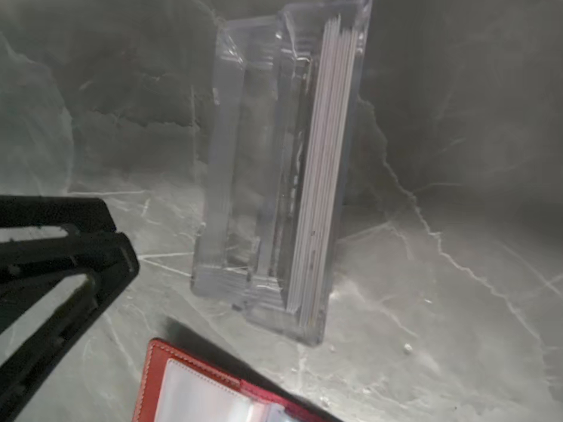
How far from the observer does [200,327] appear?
223mm

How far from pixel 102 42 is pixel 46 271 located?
0.602 feet

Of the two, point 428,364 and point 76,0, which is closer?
point 428,364

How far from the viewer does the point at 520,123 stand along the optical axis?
0.159 metres

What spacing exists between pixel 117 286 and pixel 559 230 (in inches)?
6.44

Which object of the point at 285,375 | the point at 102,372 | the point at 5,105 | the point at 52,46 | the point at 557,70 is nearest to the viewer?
the point at 557,70

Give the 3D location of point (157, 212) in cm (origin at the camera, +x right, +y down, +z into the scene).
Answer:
(-7.0, 0.2, 23.8)

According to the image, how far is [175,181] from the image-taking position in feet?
0.761

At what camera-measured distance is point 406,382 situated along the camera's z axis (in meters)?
0.174

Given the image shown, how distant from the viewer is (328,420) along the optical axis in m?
0.189

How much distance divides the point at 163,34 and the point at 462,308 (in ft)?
0.678

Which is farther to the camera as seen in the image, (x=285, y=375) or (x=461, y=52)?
(x=285, y=375)

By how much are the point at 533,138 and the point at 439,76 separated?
4.4 cm

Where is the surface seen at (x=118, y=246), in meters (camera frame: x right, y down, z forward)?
(-0.052, 0.011, 0.132)

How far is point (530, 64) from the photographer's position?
0.519ft

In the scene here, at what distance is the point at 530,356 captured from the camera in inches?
6.06

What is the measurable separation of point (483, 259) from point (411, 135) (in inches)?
2.28

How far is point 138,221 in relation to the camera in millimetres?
244

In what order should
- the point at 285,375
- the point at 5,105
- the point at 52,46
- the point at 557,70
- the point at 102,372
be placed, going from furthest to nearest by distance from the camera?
the point at 5,105
the point at 52,46
the point at 102,372
the point at 285,375
the point at 557,70

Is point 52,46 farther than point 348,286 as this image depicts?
Yes

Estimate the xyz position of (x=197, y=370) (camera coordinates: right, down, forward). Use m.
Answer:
(-0.046, 0.084, 0.220)

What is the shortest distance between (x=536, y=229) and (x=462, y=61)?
0.232ft

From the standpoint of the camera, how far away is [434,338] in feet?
0.557
